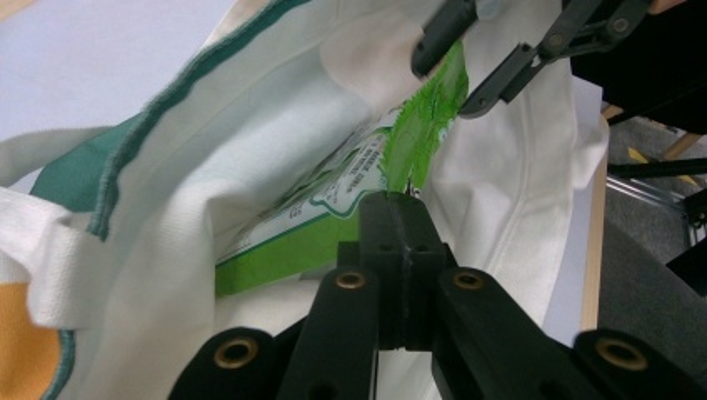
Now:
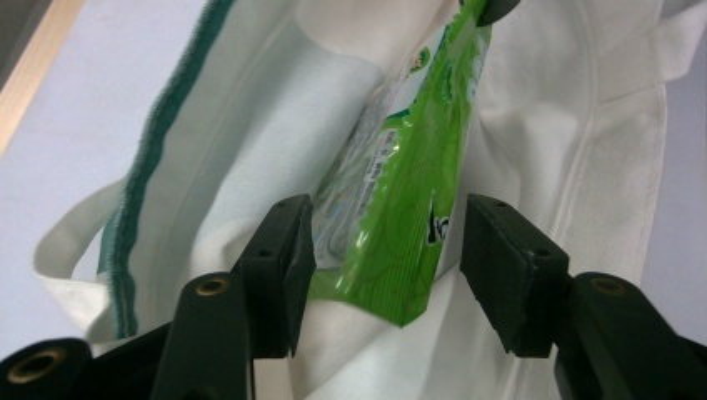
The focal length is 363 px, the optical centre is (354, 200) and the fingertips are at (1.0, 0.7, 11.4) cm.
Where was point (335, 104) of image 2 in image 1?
[332, 121]
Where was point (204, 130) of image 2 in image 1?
[224, 95]
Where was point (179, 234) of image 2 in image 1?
[165, 174]
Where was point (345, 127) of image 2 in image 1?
[334, 143]
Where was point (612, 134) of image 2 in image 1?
[535, 214]
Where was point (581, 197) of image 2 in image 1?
[509, 252]
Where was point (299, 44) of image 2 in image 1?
[314, 66]
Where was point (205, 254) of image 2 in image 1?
[189, 199]
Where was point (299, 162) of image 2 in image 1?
[292, 153]
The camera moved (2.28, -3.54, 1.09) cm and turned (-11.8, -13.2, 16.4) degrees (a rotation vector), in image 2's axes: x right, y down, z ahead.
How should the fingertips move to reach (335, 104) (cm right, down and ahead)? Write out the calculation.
Match in image 1: (332, 121)
Lens distortion: small
Corrected for the turn = (332, 121) rotated by (11.8, 13.2, -16.4) degrees = (382, 36)
Shift in y = 36 - 104 = -68 px
Pixels from centre = 36 - 200 = -164 px
Depth = (focal length * move down - pixels from centre * move ahead) / shift = (363 * (-3.54) - (-164) * 1.09) / (-68) = (-1285.02 - (-178.76)) / (-68) = -1106.26 / (-68) = 16.3 cm
Right of the camera = (x - centre x) * depth / focal length = (335 - 354) * 16.3 / 363 = -0.9 cm
Down from the camera = (y - centre y) * depth / focal length = (104 - 200) * 16.3 / 363 = -4.3 cm
From the fingertips = (right, down, depth) - fingertips = (-0.9, -4.3, 16.3) - (1.0, 0.7, 11.4) = (-1.9, -5.0, 4.9) cm
If I closed now, would that point be between the fingertips? no
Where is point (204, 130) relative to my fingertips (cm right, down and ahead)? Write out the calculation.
Match in image 1: (224, 95)
Lens distortion: small
Corrected for the turn = (224, 95) rotated by (11.8, 13.2, -16.4) degrees = (271, 49)
Shift in y = 49 - 130 = -81 px
Pixels from centre = 49 - 200 = -151 px
Depth = (focal length * move down - pixels from centre * move ahead) / shift = (363 * (-3.54) - (-151) * 1.09) / (-81) = (-1285.02 - (-164.59)) / (-81) = -1120.43 / (-81) = 13.8 cm
Right of the camera = (x - centre x) * depth / focal length = (204 - 354) * 13.8 / 363 = -5.7 cm
Down from the camera = (y - centre y) * depth / focal length = (130 - 200) * 13.8 / 363 = -2.7 cm
From the fingertips = (right, down, depth) - fingertips = (-5.7, -2.7, 13.8) - (1.0, 0.7, 11.4) = (-6.7, -3.4, 2.4) cm
If I closed now, would that point be between the fingertips? no
